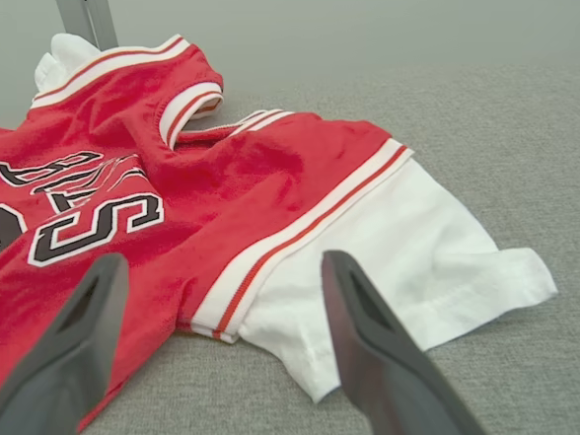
Operator: Pixel (491, 352) — depth? (Unit: inches)
Robot: roughly 8.0 inches
Operator: the depth at pixel (91, 4)? (Unit: inches)
Robot: roughly 26.5 inches
Operator: How far away does pixel (162, 64) sit from the point where this was shot? (Unit: inches)
Robot: roughly 15.0 inches
Operator: Pixel (41, 243) is how far from the camera? (Unit: inches)
Robot: roughly 8.7 inches
Operator: How far away from the viewer does pixel (489, 277) sit? (Unit: inches)
Robot: roughly 8.3 inches
Operator: Could you check if pixel (399, 109) is closer to the camera than 30 inches?
Robot: yes
Operator: What's the spatial distance between pixel (366, 130) and pixel (399, 109)? (Unit: inches)
Robot: roughly 3.6 inches
Operator: how far apart pixel (489, 277) and pixel (162, 64)
(Unit: inches)
Robot: roughly 11.3 inches
